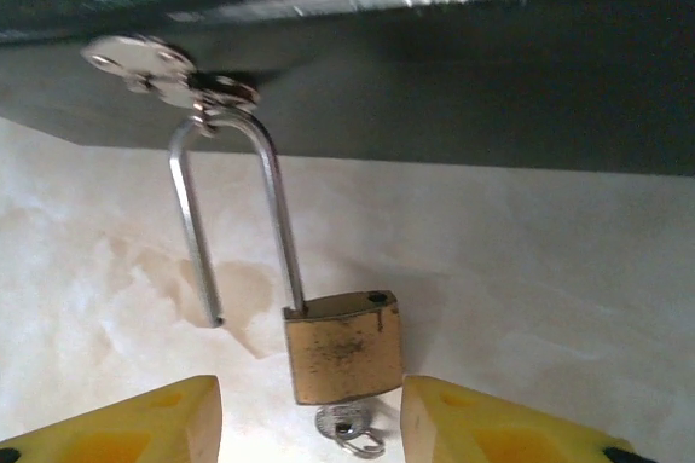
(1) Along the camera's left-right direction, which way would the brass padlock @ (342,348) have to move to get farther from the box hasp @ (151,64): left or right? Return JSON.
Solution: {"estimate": "right"}
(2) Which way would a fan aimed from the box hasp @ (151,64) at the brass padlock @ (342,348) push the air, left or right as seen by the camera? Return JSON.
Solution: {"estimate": "right"}
